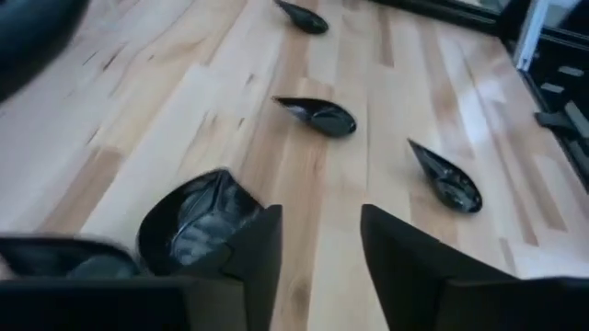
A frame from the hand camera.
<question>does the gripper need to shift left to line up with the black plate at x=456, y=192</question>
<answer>no</answer>
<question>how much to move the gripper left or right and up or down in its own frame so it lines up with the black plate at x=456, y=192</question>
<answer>right 15.3 centimeters, then down 7.1 centimeters</answer>
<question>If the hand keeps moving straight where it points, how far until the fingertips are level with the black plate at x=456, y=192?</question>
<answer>18.0 centimeters</answer>
